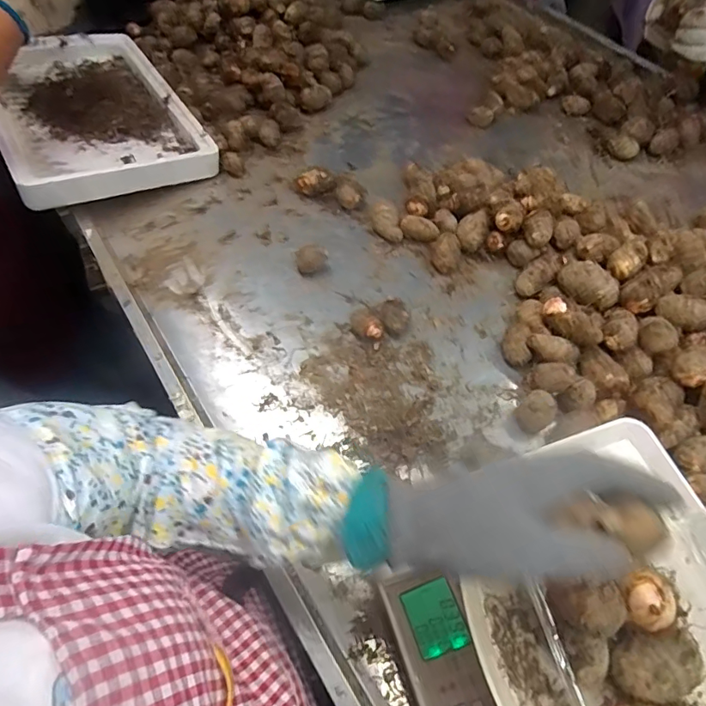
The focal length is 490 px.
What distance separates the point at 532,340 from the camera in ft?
1.999

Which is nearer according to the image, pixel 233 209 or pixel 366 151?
pixel 233 209

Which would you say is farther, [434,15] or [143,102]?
[434,15]

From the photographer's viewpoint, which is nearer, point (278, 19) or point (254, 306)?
point (254, 306)

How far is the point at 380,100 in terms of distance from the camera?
97.5 cm

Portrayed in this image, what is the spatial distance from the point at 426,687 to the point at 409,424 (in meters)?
0.255

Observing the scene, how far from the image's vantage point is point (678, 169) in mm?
878

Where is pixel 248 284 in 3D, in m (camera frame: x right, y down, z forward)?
(-0.153, -0.100, 0.715)

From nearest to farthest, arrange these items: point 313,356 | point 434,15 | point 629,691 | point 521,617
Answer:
point 629,691 → point 521,617 → point 313,356 → point 434,15

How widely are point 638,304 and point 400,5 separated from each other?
3.435ft

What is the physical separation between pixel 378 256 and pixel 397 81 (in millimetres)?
516

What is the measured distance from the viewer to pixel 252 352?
2.141 feet

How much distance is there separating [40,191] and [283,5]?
645 millimetres

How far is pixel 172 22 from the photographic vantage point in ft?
3.349

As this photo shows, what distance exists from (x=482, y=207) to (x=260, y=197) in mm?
366

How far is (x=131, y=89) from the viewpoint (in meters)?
0.952

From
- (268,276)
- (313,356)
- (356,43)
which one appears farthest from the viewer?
(356,43)

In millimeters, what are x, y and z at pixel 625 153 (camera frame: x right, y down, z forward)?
(489, -358, 878)

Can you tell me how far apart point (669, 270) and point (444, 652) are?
1.841ft

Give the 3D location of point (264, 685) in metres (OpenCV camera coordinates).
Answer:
(-0.058, 0.218, 0.320)

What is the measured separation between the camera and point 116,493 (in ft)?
0.961

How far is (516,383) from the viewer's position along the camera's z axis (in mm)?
624

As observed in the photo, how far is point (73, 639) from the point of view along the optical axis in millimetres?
192
